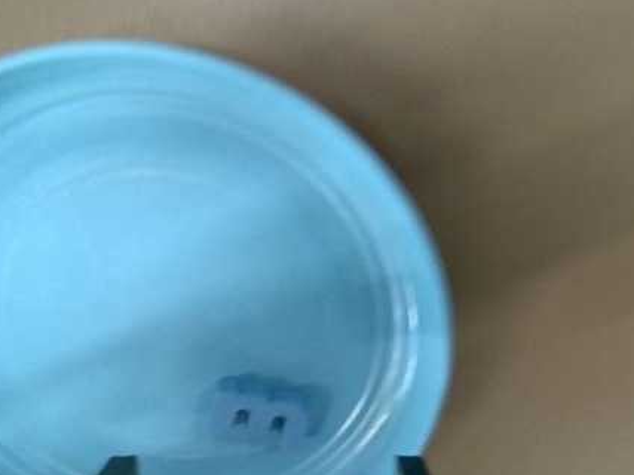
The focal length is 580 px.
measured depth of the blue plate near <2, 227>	18.4 cm.
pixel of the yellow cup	Not in the image.
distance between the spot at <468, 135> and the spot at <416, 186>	2.3 cm.
